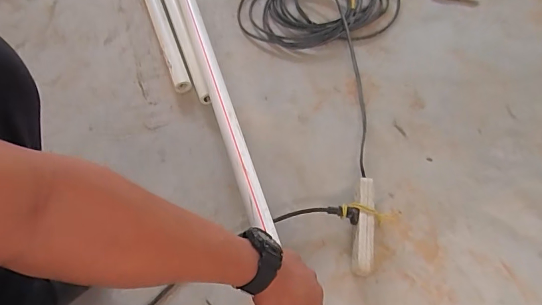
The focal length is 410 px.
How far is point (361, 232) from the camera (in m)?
0.608
